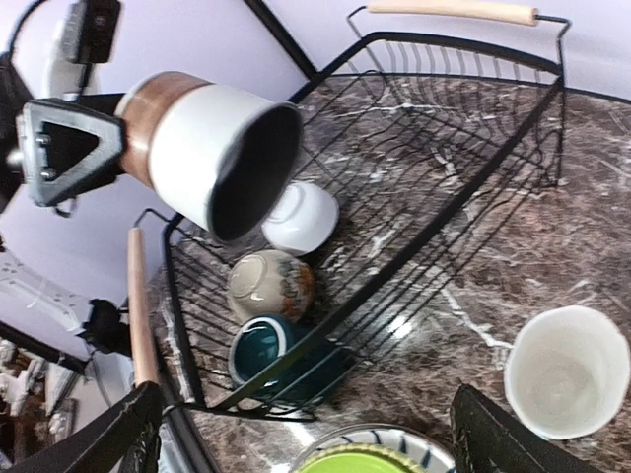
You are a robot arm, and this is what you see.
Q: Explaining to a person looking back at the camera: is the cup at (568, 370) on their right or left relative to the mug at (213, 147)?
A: Left
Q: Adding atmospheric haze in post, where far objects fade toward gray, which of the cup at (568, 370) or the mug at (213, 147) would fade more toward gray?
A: The cup
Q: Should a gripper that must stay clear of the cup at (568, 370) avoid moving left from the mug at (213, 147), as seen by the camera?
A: No
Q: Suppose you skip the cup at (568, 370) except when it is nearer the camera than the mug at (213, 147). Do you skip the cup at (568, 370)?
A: Yes
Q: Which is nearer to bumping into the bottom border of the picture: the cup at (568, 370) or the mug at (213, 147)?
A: The cup
